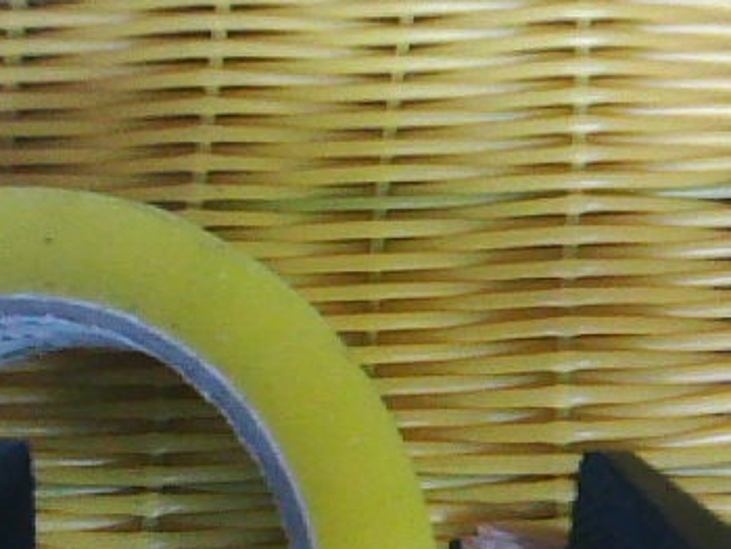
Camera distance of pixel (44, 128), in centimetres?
Approximately 18.5 centimetres.
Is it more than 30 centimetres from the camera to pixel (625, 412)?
No
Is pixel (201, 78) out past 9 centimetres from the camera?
Yes
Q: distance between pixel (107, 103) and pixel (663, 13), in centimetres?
Roughly 10.2 centimetres in a straight line.
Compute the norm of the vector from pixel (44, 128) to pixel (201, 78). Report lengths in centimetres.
Just about 3.0 centimetres.
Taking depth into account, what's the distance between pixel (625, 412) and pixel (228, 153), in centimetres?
roughly 8.3 centimetres
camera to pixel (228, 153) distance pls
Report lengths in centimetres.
About 18.6 centimetres from the camera.
